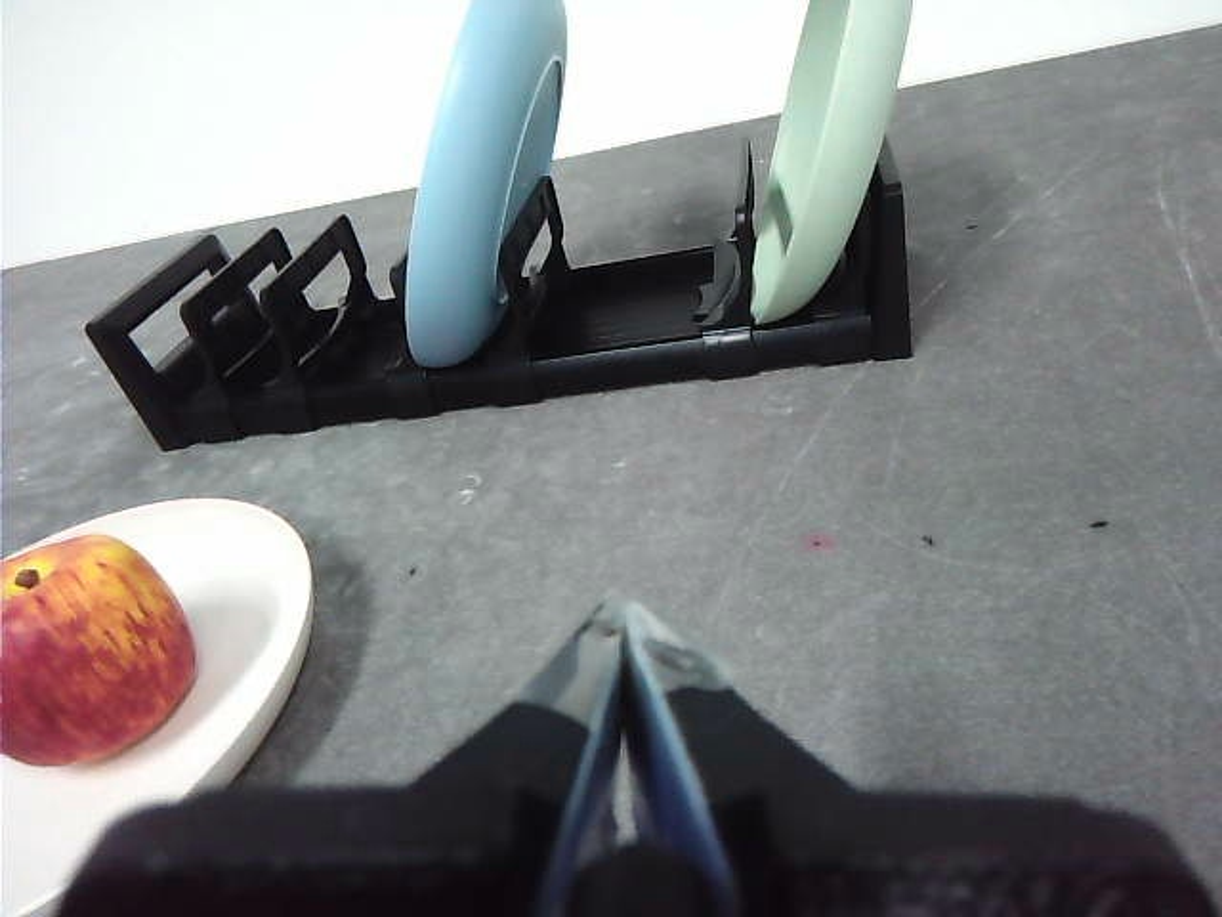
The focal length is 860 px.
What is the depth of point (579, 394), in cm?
42.2
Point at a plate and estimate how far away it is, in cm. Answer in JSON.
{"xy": [258, 610], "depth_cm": 33.7}
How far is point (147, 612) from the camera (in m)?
0.283
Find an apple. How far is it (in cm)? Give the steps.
Position in the image: (86, 650)
Edges: (98, 535), (98, 761)
Size in pixels = 761 − 535 = 226 px
Actual size ≈ 7.3 cm
Distance = focal length × actual size ÷ size in pixels = 860 × 7.3 ÷ 226 = 27.8 cm
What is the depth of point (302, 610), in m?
0.299
